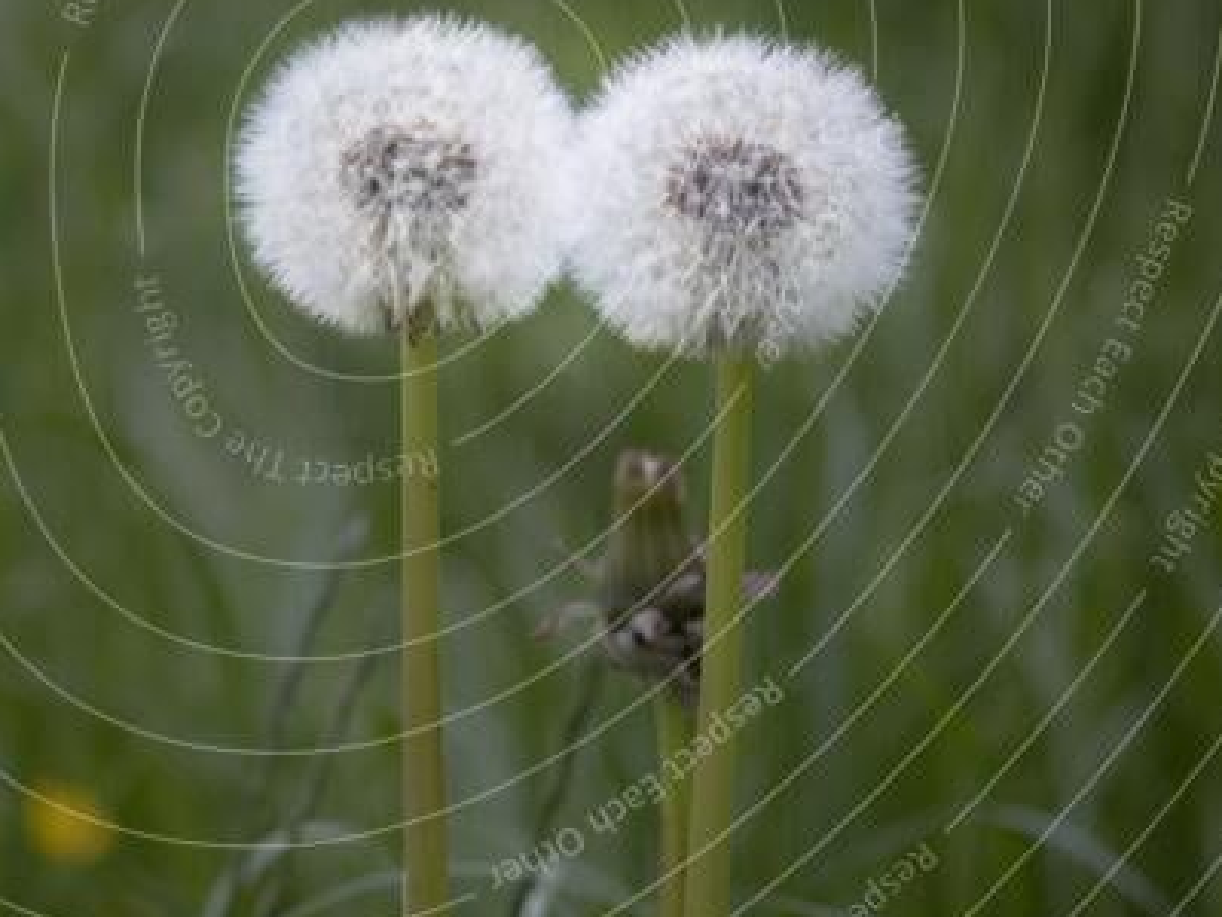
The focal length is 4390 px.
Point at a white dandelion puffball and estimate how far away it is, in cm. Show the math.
Pixel: (737, 197)
Endpoints: (575, 209), (914, 184)
Size in the image = sqrt((914 - 575)^2 + (209 - 184)^2) = 340 px
True size: about 4.5 cm
Distance from the camera = focal length * true size / size in the image = 4390 * 4.5 / 340 = 58.1 cm
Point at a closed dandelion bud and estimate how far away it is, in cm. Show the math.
Pixel: (655, 579)
Endpoints: (643, 450), (676, 698)
Size in the image = sqrt((676 - 643)^2 + (698 - 450)^2) = 250 px
True size: about 3.3 cm
Distance from the camera = focal length * true size / size in the image = 4390 * 3.3 / 250 = 57.9 cm
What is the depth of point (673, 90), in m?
0.59
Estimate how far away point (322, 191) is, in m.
0.59
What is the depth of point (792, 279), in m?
0.57
